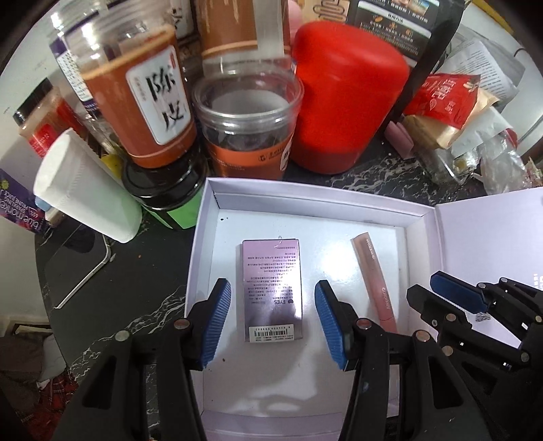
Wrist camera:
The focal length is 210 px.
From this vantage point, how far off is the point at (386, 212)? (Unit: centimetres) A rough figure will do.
That's 18 centimetres.
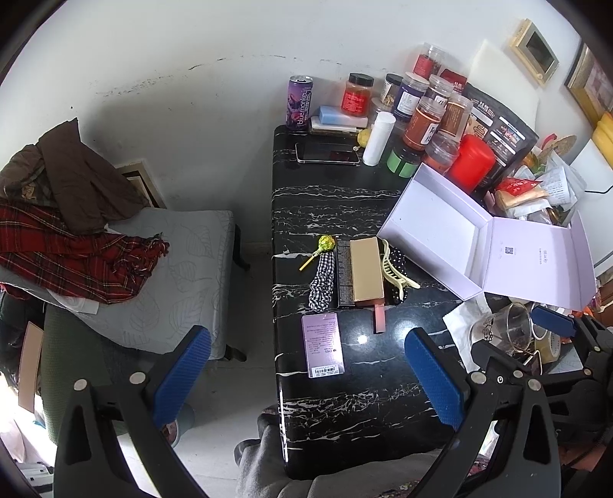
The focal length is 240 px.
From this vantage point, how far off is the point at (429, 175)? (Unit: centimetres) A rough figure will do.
That's 47 centimetres.
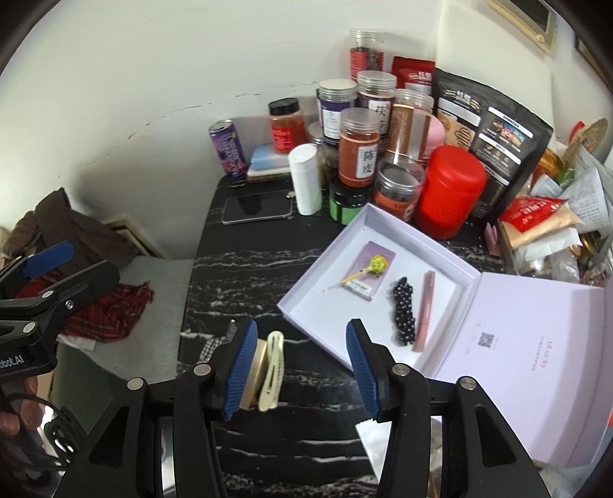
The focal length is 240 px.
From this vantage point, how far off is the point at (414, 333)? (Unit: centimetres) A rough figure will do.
That's 29 centimetres.
